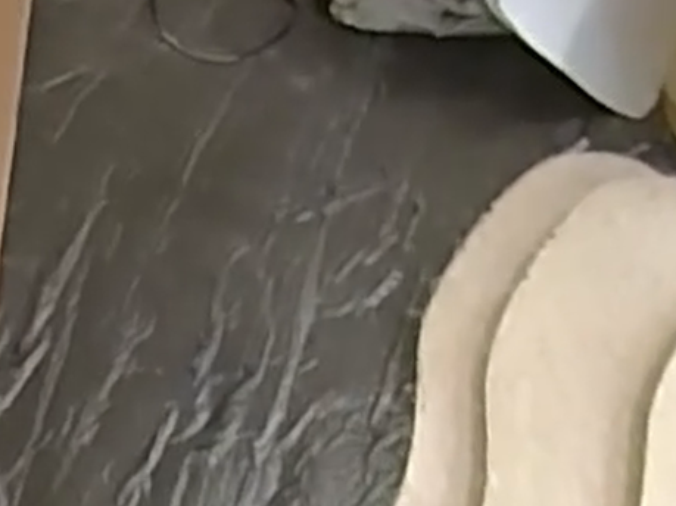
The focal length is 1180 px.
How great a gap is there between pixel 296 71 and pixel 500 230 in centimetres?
11.8

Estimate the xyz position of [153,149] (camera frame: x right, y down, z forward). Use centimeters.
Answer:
(-7.2, -4.0, 47.0)

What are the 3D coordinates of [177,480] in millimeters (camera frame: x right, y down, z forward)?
(-53, 75, 386)

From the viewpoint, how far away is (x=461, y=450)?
37.7cm

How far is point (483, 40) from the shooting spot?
498mm

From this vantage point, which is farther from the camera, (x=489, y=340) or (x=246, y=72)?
(x=246, y=72)

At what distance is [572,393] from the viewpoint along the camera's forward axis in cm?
38.2

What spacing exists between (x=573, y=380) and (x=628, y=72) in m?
0.146

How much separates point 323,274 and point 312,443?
7.0cm

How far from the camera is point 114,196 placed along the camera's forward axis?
0.458 meters

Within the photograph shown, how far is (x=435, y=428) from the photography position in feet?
1.262

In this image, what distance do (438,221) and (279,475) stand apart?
11.7 centimetres

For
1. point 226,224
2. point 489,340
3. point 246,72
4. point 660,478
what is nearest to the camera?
point 660,478

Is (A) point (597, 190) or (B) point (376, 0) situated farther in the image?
(B) point (376, 0)

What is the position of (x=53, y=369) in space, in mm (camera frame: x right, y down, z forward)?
(-99, 41, 414)

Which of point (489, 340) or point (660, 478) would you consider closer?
point (660, 478)

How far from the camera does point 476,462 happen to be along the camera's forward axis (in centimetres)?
37.2

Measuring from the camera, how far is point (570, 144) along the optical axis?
462 mm

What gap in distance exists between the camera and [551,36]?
0.455 metres

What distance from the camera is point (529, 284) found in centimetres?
41.0

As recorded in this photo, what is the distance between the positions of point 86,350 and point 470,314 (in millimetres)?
136

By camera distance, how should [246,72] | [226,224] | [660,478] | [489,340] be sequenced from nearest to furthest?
[660,478] → [489,340] → [226,224] → [246,72]

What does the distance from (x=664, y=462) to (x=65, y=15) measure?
1.051 ft
